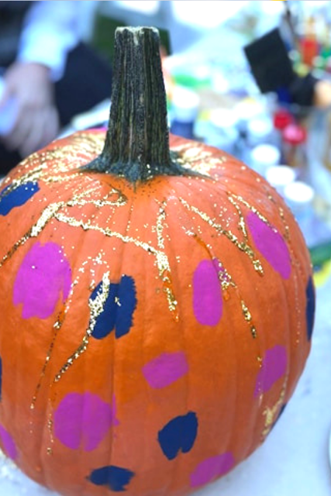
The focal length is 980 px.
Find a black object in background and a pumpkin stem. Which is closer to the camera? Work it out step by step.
Black object in background: pixel (278, 70), depth ≈ 109.1 cm
Pumpkin stem: pixel (137, 112), depth ≈ 75.2 cm
Compare the depths: 75.2 < 109.1
Closer: pumpkin stem
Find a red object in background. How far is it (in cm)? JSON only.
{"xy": [294, 146], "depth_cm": 119.6}
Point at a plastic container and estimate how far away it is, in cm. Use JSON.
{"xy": [302, 208], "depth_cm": 102.2}
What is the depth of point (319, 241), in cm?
103.8
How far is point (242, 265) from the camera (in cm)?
73.3
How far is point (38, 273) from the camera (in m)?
0.717
